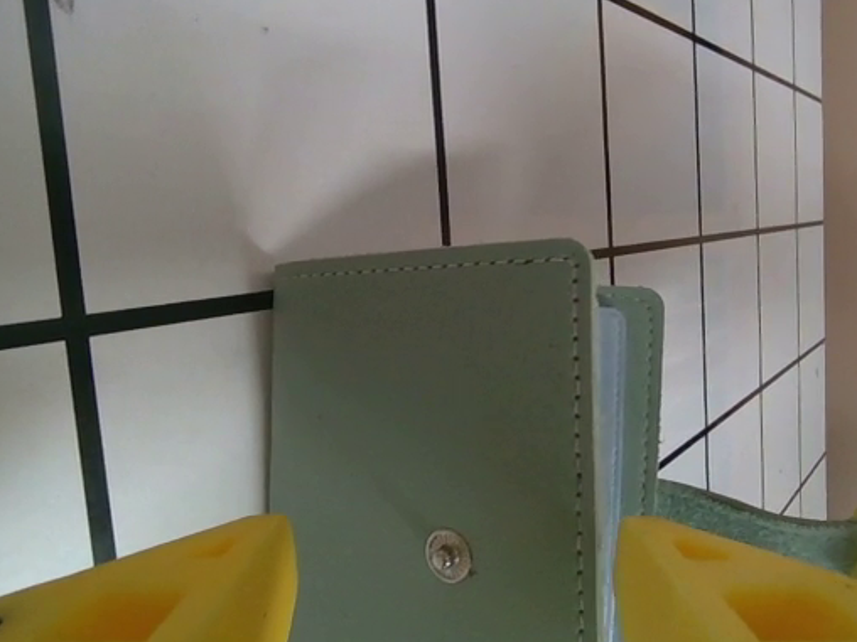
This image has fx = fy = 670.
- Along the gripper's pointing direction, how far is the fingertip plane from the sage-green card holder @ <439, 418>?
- 1.1 inches
